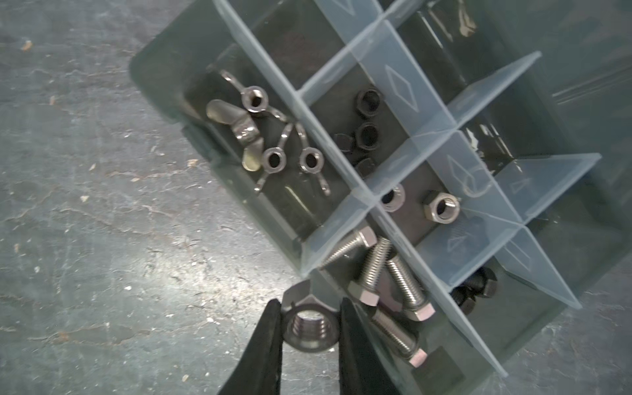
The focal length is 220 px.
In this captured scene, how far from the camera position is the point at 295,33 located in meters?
0.17

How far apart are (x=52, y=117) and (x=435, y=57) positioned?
0.30 metres

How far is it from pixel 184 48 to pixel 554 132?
0.25 metres

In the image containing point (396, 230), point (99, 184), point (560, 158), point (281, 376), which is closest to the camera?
point (281, 376)

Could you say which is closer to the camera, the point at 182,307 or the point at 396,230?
the point at 396,230

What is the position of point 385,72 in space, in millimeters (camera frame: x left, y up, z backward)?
(-52, 76, -154)

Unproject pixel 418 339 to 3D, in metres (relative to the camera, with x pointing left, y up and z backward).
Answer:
(-0.089, -0.116, -0.182)

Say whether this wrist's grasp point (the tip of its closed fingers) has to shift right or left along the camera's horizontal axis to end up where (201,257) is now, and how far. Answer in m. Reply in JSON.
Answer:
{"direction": "left", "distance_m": 0.090}

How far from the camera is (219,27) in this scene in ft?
0.48

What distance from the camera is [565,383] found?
0.720 ft

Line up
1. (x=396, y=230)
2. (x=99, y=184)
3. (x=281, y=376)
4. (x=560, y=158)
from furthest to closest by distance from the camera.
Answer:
(x=99, y=184) → (x=560, y=158) → (x=396, y=230) → (x=281, y=376)

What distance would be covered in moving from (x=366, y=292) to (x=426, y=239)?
0.230 feet

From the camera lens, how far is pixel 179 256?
18.5 cm

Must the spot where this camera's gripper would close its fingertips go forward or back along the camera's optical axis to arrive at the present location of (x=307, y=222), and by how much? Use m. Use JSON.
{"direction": "forward", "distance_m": 0.093}

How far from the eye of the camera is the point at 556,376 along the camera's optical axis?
218 mm

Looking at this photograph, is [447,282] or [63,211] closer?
[447,282]

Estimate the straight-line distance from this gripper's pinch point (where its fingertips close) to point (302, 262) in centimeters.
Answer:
5.2

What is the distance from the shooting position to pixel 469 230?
0.541 feet

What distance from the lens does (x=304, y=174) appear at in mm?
184

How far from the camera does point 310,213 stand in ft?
0.61

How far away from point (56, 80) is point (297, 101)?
0.20m

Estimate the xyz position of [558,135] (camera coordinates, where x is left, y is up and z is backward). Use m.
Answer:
(-0.170, 0.034, -0.151)

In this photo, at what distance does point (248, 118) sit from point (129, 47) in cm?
11.0

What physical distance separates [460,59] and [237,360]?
0.30 metres

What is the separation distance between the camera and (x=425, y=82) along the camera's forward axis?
0.413 feet

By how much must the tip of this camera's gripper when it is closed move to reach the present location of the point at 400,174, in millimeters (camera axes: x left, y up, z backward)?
(-55, 58, -39)

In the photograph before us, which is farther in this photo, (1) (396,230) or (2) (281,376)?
(1) (396,230)
